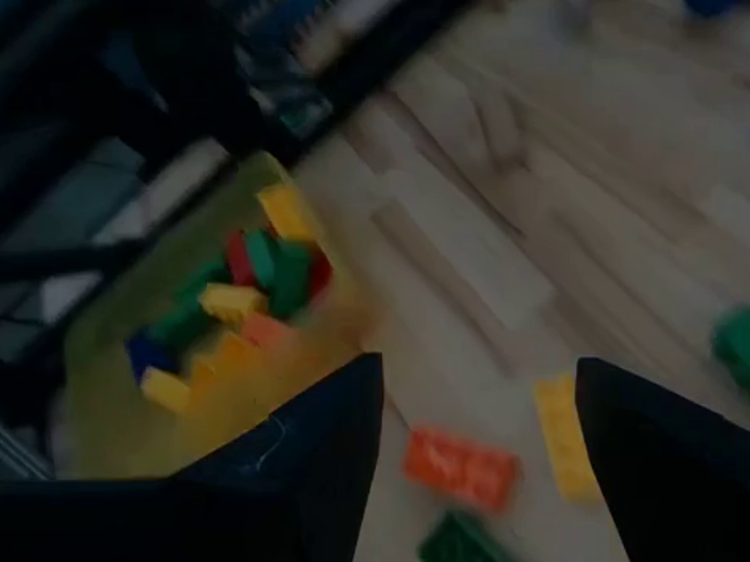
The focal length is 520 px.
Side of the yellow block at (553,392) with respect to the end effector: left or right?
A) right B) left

A)

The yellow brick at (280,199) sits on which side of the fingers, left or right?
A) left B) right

A)

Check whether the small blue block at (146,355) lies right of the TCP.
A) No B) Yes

A)

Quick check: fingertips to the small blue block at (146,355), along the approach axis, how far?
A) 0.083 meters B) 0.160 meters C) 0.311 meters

C)

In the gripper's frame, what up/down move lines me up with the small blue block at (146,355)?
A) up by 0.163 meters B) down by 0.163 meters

B)

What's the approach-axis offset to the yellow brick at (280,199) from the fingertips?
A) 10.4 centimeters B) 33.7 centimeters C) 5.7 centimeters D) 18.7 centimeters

B)

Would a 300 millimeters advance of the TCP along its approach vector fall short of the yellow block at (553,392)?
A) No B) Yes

A)

